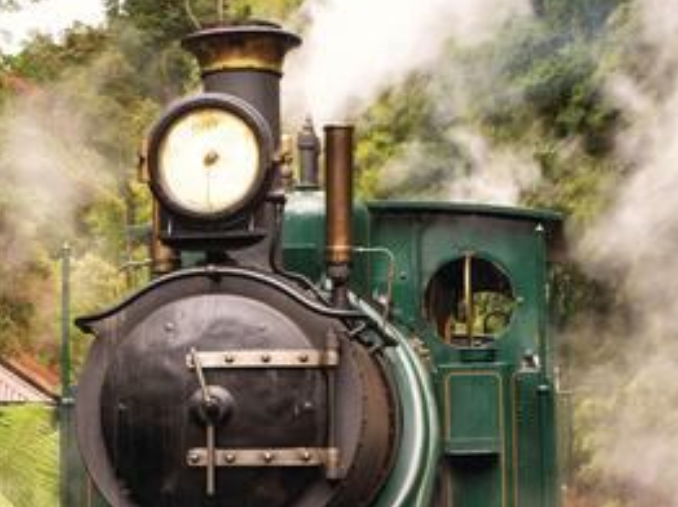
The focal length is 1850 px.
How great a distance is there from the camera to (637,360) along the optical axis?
69.2 ft

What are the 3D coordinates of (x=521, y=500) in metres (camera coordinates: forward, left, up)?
(6.87, -0.68, -0.92)

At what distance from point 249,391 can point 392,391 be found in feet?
2.31

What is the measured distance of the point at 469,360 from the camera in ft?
23.2

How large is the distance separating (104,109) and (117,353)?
38490mm

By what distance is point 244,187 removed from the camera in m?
6.08

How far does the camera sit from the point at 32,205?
902 inches

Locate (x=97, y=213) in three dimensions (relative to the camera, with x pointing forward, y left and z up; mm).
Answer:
(32778, 4290, 707)

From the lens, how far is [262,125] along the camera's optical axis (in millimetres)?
6037

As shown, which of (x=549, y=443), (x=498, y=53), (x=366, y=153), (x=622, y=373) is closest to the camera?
(x=549, y=443)

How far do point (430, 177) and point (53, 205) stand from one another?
1434 cm

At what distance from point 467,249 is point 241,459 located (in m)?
1.71

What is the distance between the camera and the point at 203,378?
5.79m

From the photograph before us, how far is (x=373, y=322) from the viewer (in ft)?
20.2

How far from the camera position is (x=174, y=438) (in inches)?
230

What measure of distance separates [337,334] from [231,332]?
34 centimetres

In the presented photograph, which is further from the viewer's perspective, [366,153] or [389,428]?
[366,153]

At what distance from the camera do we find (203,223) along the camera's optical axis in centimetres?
611

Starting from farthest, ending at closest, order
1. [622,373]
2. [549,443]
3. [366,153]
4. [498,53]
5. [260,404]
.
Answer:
[622,373] > [498,53] > [366,153] > [549,443] > [260,404]

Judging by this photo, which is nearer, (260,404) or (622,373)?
(260,404)

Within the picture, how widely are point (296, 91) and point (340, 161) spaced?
487 centimetres

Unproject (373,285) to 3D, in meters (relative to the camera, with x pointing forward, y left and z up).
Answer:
(7.00, -0.13, -0.12)

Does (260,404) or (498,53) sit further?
(498,53)
